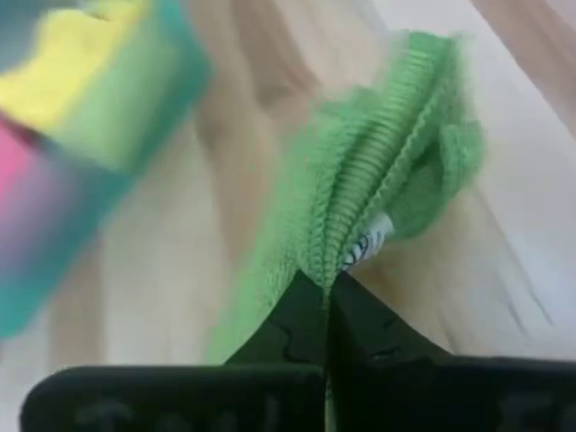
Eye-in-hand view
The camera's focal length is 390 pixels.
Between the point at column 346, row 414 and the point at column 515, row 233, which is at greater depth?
the point at column 515, row 233
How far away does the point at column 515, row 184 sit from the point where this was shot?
17.4 centimetres
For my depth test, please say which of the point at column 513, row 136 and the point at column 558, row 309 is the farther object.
the point at column 513, row 136
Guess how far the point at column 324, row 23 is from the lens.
24.7 centimetres
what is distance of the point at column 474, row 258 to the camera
17.0 centimetres
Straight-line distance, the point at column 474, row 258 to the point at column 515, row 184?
3.8 centimetres
